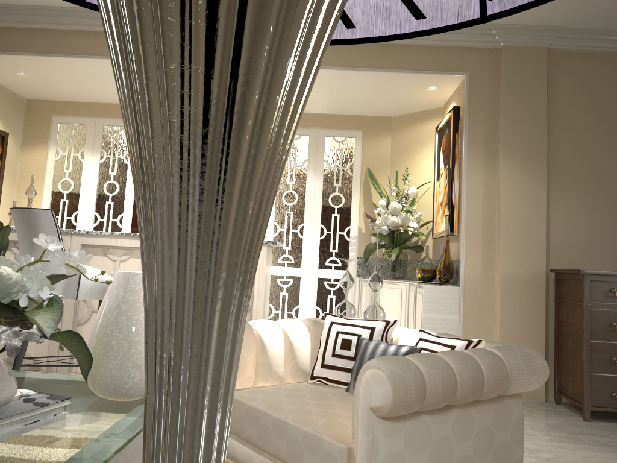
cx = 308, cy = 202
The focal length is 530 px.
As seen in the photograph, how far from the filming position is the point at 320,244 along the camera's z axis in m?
4.56

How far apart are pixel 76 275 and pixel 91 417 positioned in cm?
547

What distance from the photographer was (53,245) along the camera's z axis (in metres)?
1.45

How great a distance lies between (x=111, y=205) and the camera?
464 cm

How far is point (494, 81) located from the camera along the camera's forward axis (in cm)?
355

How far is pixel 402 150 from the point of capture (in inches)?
178

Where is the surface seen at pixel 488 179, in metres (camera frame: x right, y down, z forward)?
(1.17, -0.15, 3.48)

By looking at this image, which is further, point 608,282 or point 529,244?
point 529,244

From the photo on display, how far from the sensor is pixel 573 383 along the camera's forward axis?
303 centimetres

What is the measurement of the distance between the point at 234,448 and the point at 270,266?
1731mm

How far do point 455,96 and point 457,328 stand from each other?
1.63 metres

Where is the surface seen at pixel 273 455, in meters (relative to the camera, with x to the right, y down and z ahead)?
(-0.09, 0.68, 1.43)

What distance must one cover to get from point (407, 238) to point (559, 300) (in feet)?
3.95

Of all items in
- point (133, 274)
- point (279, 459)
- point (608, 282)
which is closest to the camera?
point (279, 459)

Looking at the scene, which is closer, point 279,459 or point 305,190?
point 279,459

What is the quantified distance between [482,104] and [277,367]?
8.12ft

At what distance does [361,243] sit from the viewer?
4.53 m

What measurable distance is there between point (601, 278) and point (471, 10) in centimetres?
300

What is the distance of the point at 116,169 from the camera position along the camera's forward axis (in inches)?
184

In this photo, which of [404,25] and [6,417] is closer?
[404,25]

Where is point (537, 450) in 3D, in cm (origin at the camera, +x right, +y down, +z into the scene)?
(100, 109, 234)

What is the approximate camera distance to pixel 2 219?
4509mm

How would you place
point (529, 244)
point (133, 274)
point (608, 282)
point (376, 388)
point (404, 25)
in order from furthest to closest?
point (529, 244), point (608, 282), point (133, 274), point (376, 388), point (404, 25)
